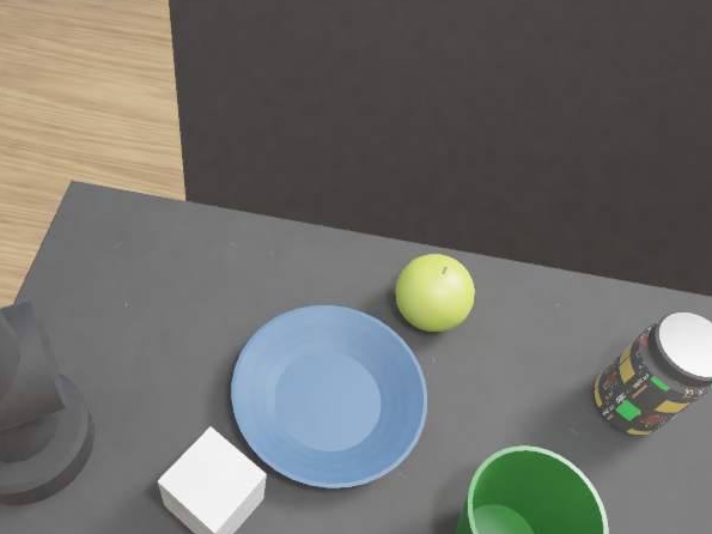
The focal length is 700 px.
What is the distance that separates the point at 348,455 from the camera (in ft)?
1.70

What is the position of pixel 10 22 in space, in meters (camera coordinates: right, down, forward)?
(-1.006, -0.711, 1.990)

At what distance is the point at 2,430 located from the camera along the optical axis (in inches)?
16.17

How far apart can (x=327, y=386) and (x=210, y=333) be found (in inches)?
4.18

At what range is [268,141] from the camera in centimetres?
107.3

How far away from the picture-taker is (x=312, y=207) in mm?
1189

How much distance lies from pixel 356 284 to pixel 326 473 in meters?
0.18

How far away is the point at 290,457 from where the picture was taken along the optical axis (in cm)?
50.5

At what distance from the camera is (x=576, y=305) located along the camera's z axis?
638 millimetres

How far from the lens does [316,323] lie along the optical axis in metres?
0.57

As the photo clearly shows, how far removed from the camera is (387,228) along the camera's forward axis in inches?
47.65

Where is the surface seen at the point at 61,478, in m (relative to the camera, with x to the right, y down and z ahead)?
(-0.200, 0.144, 0.464)

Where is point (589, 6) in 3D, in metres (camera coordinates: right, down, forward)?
(0.273, -0.305, 0.836)

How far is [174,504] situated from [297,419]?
115 mm

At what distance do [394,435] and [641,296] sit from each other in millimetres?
285

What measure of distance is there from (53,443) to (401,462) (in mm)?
251

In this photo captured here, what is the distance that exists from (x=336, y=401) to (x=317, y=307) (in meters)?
0.08

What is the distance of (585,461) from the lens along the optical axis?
21.79 inches
